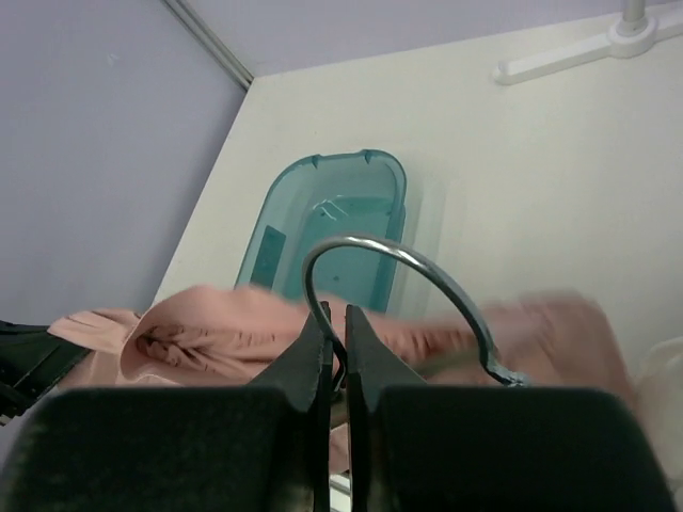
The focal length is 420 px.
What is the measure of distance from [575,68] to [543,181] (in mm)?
199

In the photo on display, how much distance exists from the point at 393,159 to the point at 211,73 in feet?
1.949

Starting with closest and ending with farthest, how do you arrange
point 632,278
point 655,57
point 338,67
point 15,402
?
point 15,402
point 632,278
point 655,57
point 338,67

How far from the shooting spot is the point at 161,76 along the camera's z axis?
862 millimetres

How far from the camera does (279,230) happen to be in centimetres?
71.2

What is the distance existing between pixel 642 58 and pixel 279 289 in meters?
0.637

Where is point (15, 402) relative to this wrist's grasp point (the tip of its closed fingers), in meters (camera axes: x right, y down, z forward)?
(-0.294, 0.108, 0.220)

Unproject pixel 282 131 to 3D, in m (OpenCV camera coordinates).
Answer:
(-0.137, -0.277, 0.896)

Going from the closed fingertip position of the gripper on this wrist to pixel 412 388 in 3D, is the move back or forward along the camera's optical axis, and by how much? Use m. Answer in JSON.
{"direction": "back", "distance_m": 0.114}

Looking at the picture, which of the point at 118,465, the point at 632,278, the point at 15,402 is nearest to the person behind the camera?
the point at 118,465

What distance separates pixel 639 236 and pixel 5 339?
2.208ft

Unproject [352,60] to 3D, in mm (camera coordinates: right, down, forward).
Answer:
(14, -424, 880)

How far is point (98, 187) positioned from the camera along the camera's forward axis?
78.4cm

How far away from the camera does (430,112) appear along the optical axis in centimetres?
72.0

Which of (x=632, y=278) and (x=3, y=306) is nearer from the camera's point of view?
(x=632, y=278)

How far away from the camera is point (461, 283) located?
1.878 feet

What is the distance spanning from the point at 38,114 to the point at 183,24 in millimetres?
365

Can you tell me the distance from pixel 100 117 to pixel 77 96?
0.162ft

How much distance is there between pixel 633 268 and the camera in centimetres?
48.2

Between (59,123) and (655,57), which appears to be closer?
(655,57)

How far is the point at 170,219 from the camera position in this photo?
921 millimetres

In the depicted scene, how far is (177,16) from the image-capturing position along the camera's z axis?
87.0cm

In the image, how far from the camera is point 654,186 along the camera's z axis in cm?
50.6

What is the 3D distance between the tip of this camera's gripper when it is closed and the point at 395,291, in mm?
473

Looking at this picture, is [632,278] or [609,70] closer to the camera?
[632,278]

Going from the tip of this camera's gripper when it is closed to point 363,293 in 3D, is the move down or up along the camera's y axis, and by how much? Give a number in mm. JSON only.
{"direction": "down", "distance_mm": 31}

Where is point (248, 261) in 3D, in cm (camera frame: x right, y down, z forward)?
(-15.7, 0.2, 67.1)
